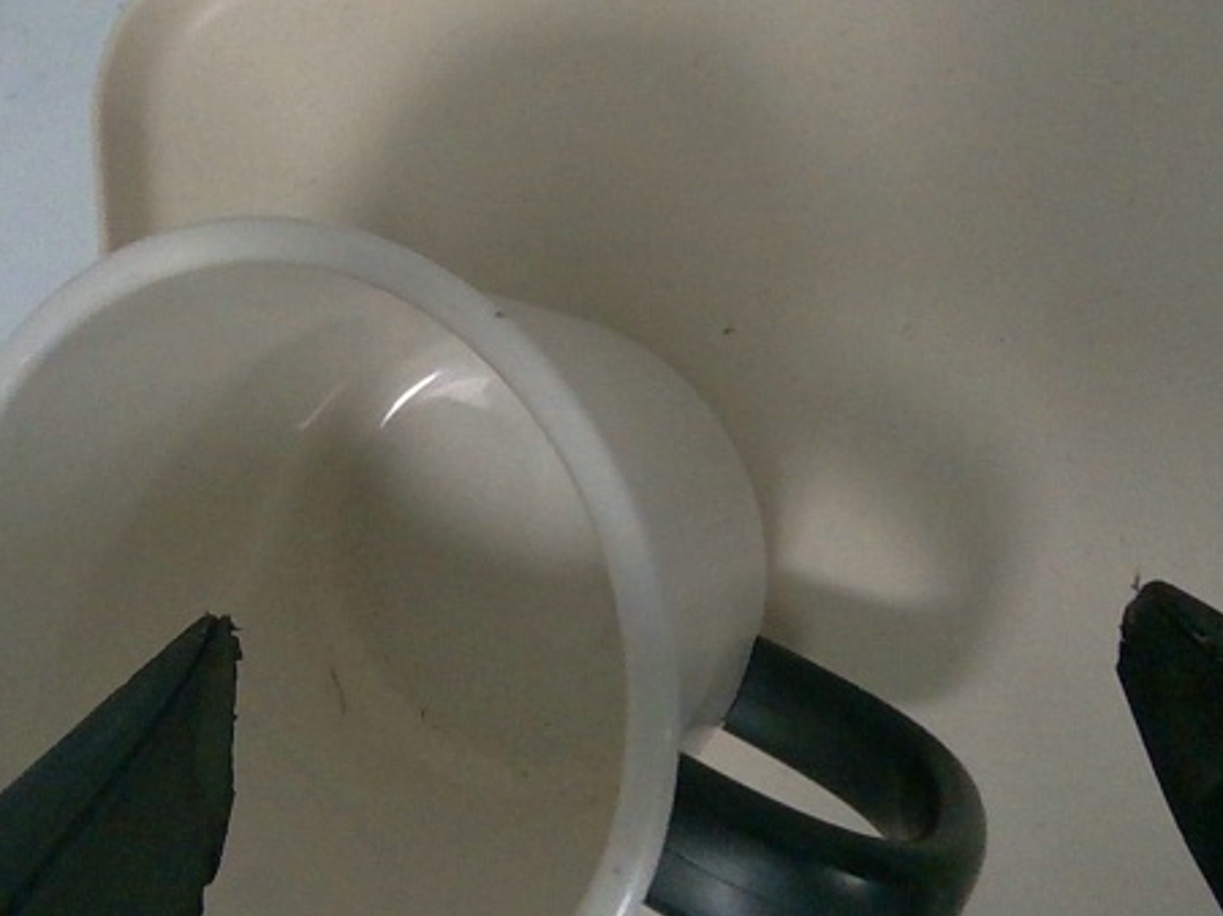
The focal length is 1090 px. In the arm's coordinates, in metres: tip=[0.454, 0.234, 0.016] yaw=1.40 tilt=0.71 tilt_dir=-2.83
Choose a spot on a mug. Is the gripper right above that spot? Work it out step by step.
Mug: pixel (468, 523)
Where the gripper would land: (639, 619)
Gap right in the image ≈ -0.056 m
Gap up in the image ≈ 0.006 m
Image right, in the arm's axes = (cos(yaw), sin(yaw)) = (cos(1.40), sin(1.40)) = (0.170, 0.985)
Image up, in the arm's axes = (-sin(yaw), cos(yaw)) = (-0.985, 0.170)
Move = gap right * image right + gap up * image up = -0.056 * (0.170, 0.985) + 0.006 * (-0.985, 0.170) = (-0.015, -0.054) m
Target = tip + move = (0.454, 0.234) + (-0.015, -0.054) = (0.439, 0.180) m
Distance to move = sqrt((-0.015)^2 + (-0.054)^2) = 0.056 m
Lined up (within 0.02 m)? 0.056 >= 0.02, so no
